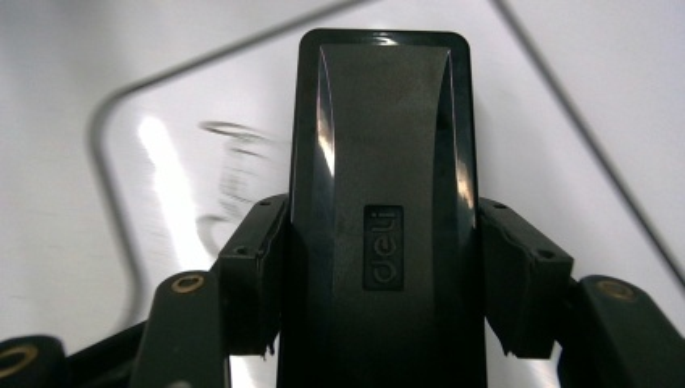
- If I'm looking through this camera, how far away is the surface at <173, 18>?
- around 13.6 cm
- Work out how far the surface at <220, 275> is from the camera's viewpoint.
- around 6.4 cm
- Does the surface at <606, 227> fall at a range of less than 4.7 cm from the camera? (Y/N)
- N
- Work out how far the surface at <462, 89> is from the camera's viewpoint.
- around 8.6 cm
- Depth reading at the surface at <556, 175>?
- around 12.0 cm
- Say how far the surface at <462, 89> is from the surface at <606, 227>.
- around 7.6 cm
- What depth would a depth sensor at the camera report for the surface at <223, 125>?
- around 12.3 cm
